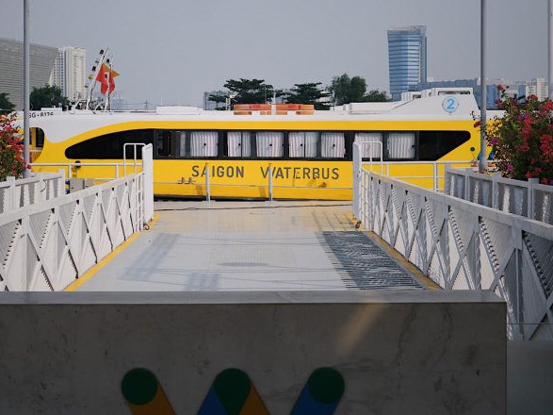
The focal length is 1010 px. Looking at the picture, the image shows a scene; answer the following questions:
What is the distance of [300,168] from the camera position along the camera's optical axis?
100 feet

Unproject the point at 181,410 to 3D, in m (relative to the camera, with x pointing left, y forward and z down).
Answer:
(0.30, 3.19, 0.64)

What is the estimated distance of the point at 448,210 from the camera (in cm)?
1055

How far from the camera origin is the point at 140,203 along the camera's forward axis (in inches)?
766

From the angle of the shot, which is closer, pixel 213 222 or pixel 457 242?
pixel 457 242

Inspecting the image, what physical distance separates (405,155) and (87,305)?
92.9 feet

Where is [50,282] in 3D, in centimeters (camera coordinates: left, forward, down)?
(222, 981, 74)

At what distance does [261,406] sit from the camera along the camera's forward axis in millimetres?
3186

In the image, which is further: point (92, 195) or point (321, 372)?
point (92, 195)

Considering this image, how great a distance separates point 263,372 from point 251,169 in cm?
2742

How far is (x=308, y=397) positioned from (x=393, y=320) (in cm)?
36

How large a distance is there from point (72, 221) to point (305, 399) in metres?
8.61

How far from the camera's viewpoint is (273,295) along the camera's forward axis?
10.7 feet

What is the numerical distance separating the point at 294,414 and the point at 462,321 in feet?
1.99

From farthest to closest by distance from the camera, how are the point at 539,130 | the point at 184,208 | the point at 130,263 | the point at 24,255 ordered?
the point at 184,208
the point at 539,130
the point at 130,263
the point at 24,255

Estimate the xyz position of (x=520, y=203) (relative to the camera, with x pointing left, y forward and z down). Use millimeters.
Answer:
(-3092, 12938, -56)

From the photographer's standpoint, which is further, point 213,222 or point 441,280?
point 213,222

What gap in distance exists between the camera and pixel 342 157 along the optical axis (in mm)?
30693

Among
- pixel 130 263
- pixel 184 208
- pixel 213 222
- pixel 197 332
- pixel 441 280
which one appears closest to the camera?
pixel 197 332

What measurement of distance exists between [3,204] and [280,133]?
17430 millimetres

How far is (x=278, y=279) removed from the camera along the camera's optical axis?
12.0 m

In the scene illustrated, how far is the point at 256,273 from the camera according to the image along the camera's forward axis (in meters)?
12.5

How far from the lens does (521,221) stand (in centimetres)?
698
